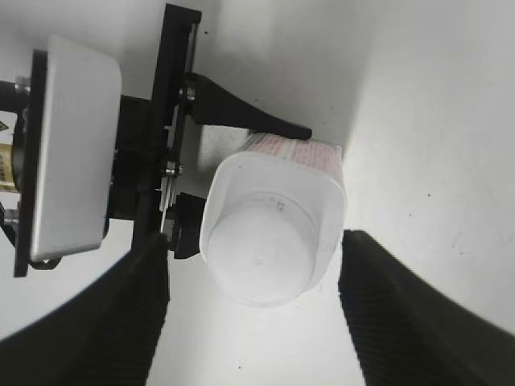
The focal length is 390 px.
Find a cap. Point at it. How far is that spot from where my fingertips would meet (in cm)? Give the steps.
Where the fingertips would meet: at (255, 261), depth ≈ 12.1 cm
Cap: at (259, 253), depth ≈ 13.5 cm
Ahead = object depth - fingertip depth = 13.5 - 12.1 = 1.4 cm
Right of the fingertips ≈ 0.1 cm
Down from the fingertips ≈ 0.0 cm
Straight-line distance = √(ahead² + right² + down²) = √(1.4² + 0.1² + 0.0²) = 1.4 cm
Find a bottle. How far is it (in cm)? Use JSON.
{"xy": [322, 172], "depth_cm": 15.8}
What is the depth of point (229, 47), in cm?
24.1
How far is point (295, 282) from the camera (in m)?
0.135
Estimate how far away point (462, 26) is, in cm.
21.4
